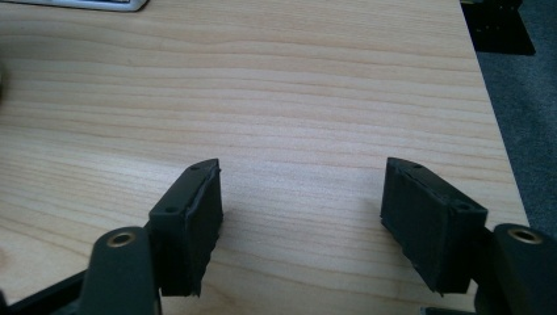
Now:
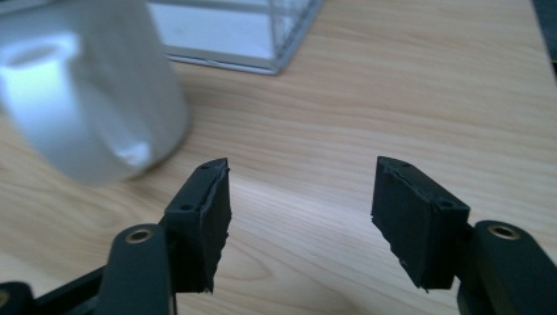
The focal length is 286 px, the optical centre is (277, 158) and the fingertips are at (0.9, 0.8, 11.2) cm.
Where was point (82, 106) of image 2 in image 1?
out of view
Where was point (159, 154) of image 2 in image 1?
out of view
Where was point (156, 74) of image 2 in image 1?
out of view
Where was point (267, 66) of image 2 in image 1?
[124, 0]
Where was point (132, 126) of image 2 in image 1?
out of view
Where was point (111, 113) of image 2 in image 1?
out of view
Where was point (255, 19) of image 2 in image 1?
out of view
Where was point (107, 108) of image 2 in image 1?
out of view
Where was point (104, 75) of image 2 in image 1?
out of view
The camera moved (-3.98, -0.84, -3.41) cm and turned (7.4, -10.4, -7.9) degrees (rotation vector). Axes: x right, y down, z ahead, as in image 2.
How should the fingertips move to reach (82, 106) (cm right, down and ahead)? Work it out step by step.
In image 1: out of view, so can't triangulate
Depth ≈ 9.9 cm
Right of the camera = (x - centre x) * depth / focal length = (82 - 277) * 9.9 / 286 = -6.8 cm
Down from the camera = (y - centre y) * depth / focal length = (106 - 158) * 9.9 / 286 = -1.8 cm
Offset = (right, down, depth) - fingertips = (-6.8, -1.8, 9.9) - (0.9, 0.8, 11.2) = (-7.7, -2.6, -1.3) cm
Would the fingertips close on that exact spot? no
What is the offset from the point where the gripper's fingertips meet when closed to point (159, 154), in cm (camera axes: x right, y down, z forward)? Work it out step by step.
In image 1: out of view, so can't triangulate
Depth ≈ 16.9 cm
Right of the camera = (x - centre x) * depth / focal length = (159 - 277) * 16.9 / 286 = -7.0 cm
Down from the camera = (y - centre y) * depth / focal length = (154 - 158) * 16.9 / 286 = -0.2 cm
Offset = (right, down, depth) - fingertips = (-7.0, -0.2, 16.9) - (0.9, 0.8, 11.2) = (-7.9, -1.0, 5.7) cm
Would the fingertips close on that exact spot? no
